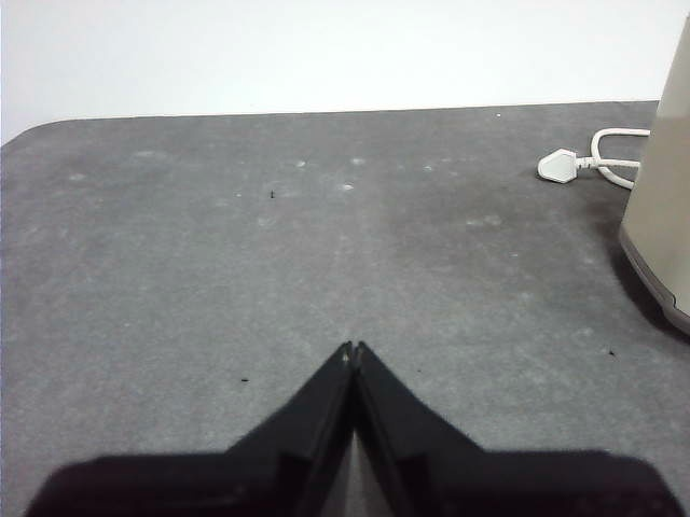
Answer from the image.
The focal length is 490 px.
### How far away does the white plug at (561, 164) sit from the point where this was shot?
approximately 50.4 centimetres

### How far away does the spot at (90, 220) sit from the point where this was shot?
approximately 43.9 centimetres

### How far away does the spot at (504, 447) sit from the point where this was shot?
approximately 24.3 centimetres

